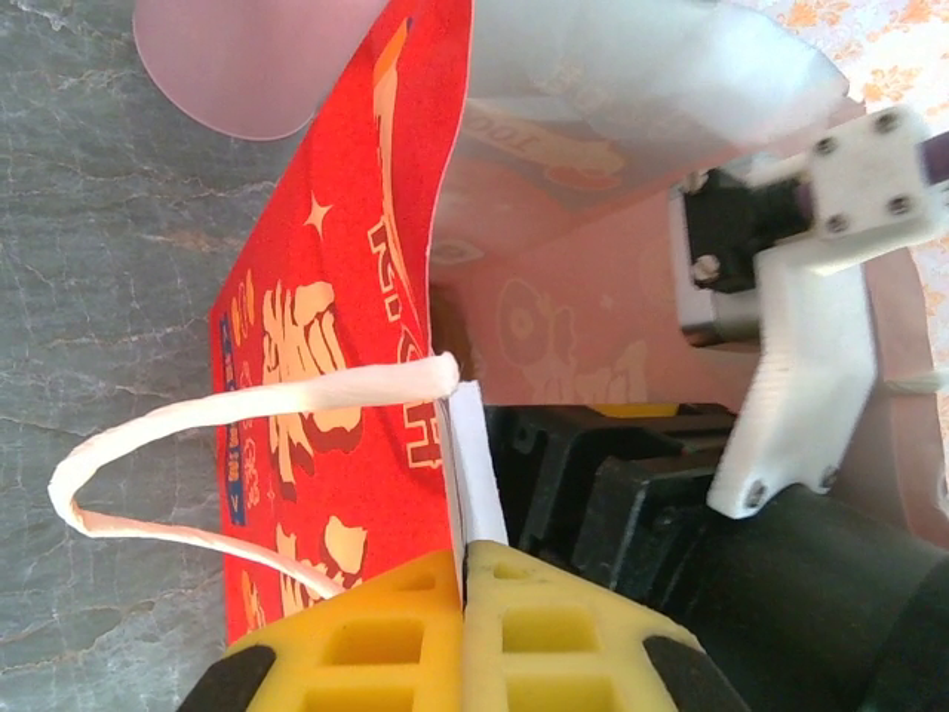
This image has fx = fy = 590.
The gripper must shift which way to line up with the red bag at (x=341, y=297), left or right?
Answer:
Left.
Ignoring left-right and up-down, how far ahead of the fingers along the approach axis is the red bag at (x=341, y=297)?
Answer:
0.055 m.
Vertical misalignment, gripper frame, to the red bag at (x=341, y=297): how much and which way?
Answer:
0.027 m up.
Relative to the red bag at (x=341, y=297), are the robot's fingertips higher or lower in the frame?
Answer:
Lower.
